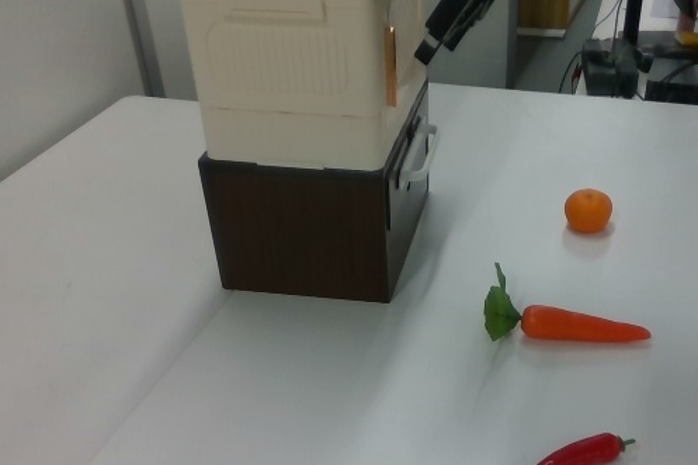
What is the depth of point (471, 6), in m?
1.02
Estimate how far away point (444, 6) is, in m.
0.99
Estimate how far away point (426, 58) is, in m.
1.04
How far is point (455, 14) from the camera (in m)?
0.99
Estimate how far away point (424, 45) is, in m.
1.03
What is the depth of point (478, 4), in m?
1.02
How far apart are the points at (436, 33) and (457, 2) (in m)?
0.04
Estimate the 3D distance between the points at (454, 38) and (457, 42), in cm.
0.6
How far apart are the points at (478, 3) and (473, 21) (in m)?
0.07
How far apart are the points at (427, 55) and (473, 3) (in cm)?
8.1
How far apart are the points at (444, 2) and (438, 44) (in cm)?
5.8
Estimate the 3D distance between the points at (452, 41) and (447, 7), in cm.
13.3
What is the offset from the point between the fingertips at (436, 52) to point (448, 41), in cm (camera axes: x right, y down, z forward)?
1.8, -2.4, 3.1
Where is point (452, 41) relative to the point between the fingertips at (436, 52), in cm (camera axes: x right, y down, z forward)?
2.3, -2.3, 2.9
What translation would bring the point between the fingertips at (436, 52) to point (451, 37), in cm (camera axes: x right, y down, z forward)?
2.1, -2.8, 2.7
